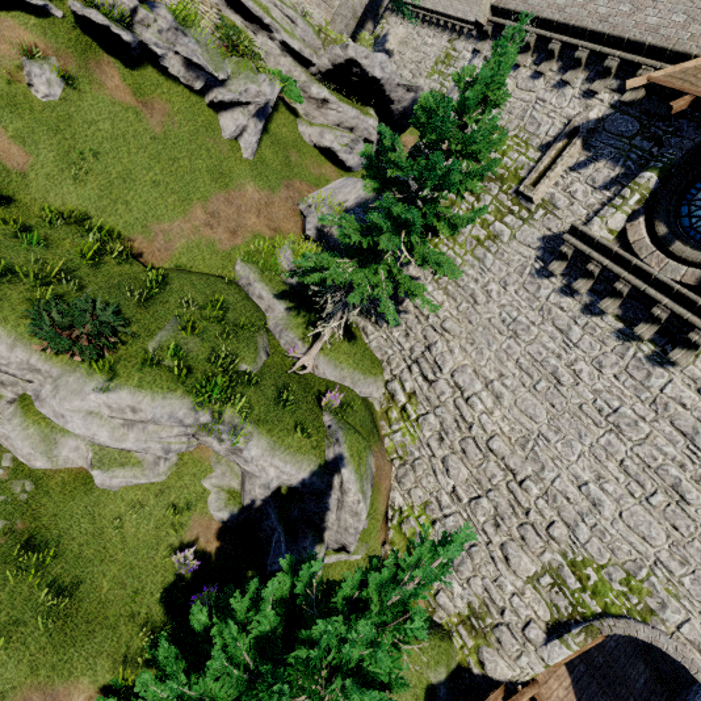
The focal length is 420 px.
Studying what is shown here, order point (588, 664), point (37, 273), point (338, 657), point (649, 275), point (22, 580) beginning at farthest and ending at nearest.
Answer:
point (588, 664) > point (37, 273) > point (649, 275) > point (22, 580) > point (338, 657)

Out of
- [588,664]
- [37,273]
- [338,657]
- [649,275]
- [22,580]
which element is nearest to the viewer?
[338,657]

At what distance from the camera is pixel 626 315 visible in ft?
34.6

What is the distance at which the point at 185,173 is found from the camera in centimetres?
1535

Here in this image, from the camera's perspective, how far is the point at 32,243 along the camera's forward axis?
36.9ft

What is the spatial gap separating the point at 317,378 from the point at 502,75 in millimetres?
9855

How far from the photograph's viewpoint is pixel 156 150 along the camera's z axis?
48.0 ft

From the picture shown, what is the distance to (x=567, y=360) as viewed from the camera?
11417 mm

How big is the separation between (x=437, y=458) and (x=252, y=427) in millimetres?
5928

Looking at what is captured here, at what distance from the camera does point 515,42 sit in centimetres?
974

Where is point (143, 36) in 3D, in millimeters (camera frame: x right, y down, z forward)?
(-7190, -10935, 13738)

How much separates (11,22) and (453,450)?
60.1 feet

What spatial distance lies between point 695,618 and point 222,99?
68.9 feet

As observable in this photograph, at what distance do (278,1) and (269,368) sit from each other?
63.5 ft

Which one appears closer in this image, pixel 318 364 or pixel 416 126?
pixel 416 126

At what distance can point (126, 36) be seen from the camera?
13058 mm

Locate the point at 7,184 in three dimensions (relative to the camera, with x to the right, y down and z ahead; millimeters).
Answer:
(-9801, -4755, 11494)

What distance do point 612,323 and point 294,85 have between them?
19.1m

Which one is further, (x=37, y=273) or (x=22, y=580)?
(x=37, y=273)

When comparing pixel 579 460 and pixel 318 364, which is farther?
pixel 318 364

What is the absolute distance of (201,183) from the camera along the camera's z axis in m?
15.8

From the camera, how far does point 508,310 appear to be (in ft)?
41.7

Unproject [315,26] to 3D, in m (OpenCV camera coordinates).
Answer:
(-1.98, -18.34, 22.54)
